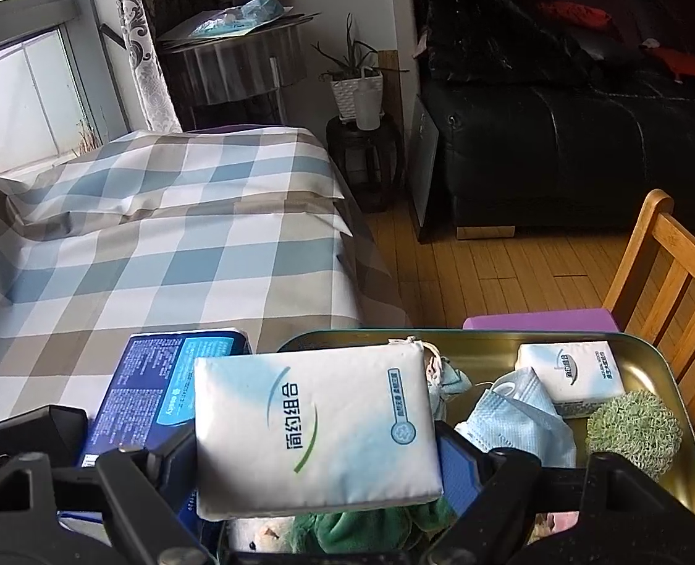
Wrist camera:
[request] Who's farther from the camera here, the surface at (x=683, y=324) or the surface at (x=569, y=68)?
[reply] the surface at (x=569, y=68)
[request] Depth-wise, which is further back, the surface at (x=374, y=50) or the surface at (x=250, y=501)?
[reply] the surface at (x=374, y=50)
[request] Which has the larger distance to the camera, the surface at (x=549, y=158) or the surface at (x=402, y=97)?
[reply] the surface at (x=402, y=97)
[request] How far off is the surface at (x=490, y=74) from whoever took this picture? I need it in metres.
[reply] 1.005 m
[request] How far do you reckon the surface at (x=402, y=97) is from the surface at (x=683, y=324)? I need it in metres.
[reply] 0.911 m
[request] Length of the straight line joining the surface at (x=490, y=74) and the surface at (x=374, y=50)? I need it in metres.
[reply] 0.319 m
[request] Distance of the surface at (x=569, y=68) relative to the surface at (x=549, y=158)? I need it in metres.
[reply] 0.370 m
